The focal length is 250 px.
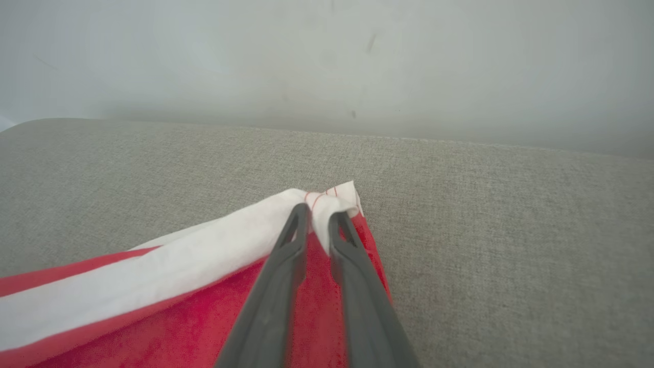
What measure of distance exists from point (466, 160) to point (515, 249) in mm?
56

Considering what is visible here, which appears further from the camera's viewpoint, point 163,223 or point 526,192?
point 163,223

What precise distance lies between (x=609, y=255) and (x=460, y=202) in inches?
2.34

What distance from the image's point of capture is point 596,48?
18.3 cm

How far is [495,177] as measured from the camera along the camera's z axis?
0.129 m

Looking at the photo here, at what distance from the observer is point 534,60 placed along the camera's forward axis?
20.5cm

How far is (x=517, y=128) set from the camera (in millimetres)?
259

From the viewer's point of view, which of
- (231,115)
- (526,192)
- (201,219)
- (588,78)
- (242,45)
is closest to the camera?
(526,192)

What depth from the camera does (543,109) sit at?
0.774 feet

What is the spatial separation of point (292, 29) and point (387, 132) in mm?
155

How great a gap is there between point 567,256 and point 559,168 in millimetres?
51

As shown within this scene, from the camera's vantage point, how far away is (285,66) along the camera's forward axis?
0.281 m

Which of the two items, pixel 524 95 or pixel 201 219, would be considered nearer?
pixel 201 219

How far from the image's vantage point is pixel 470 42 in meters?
0.210

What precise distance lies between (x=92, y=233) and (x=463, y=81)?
33.4cm

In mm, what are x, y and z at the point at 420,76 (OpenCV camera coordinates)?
(91, -126, 247)

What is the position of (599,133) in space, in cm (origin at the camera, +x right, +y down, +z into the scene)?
(26.9, -7.0, 23.5)

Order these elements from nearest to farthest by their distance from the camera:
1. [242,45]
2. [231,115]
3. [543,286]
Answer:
[543,286], [242,45], [231,115]

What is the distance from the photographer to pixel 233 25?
0.846ft

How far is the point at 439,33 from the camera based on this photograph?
0.697 ft

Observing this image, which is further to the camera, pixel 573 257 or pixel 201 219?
pixel 201 219

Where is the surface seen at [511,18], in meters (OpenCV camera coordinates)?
(0.142, -0.144, 0.187)

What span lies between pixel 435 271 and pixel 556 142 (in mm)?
266
